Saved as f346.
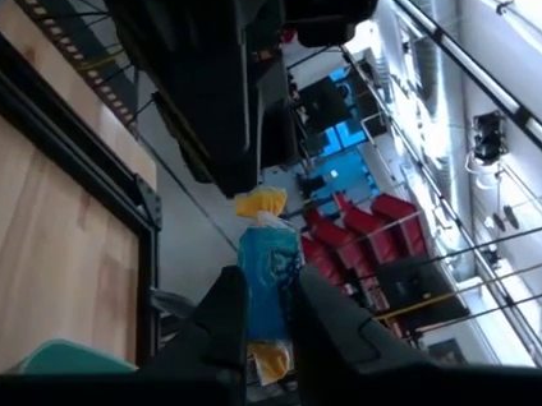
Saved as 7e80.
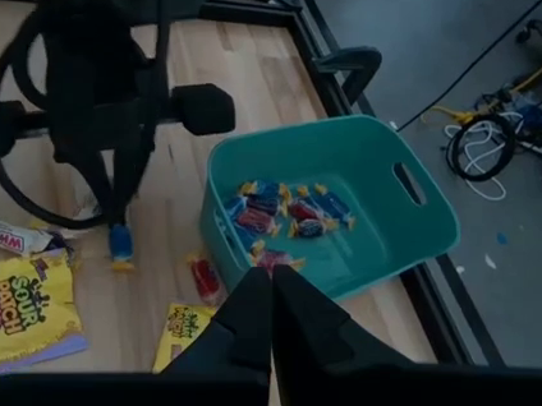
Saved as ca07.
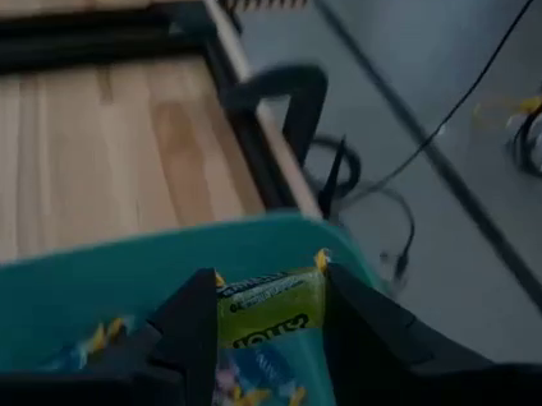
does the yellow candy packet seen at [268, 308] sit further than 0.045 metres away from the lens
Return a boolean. true
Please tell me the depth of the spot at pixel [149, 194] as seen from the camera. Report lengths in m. The spot at pixel [149, 194] sits 0.31 metres from the camera.
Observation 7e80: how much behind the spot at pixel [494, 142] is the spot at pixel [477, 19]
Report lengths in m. The spot at pixel [477, 19] sits deeper in the scene than the spot at pixel [494, 142], by 0.80 metres.
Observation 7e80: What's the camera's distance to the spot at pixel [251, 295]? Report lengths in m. The spot at pixel [251, 295] appears at a camera distance of 0.09 metres.
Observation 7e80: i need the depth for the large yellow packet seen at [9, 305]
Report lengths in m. The large yellow packet seen at [9, 305] appears at a camera distance of 0.26 metres.
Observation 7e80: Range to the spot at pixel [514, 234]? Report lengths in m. The spot at pixel [514, 234] has a depth from the camera of 1.90 metres.
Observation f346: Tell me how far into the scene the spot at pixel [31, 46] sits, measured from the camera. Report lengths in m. The spot at pixel [31, 46] has a depth from the camera of 0.45 metres.
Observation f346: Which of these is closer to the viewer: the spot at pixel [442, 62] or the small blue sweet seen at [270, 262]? Of the spot at pixel [442, 62] and the small blue sweet seen at [270, 262], the camera is closer to the small blue sweet seen at [270, 262].
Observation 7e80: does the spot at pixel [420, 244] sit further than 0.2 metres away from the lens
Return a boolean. true
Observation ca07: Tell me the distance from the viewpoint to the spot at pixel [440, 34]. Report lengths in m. As far as I can tell, the spot at pixel [440, 34] is 2.20 metres from the camera.
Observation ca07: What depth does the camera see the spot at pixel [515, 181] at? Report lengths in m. The z-distance from the camera to the spot at pixel [515, 181] is 1.63 metres.
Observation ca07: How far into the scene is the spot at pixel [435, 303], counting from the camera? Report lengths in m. The distance from the camera to the spot at pixel [435, 303] is 1.26 metres.
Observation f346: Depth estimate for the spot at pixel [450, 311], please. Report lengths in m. In camera coordinates, the spot at pixel [450, 311] has a depth of 2.41 metres.
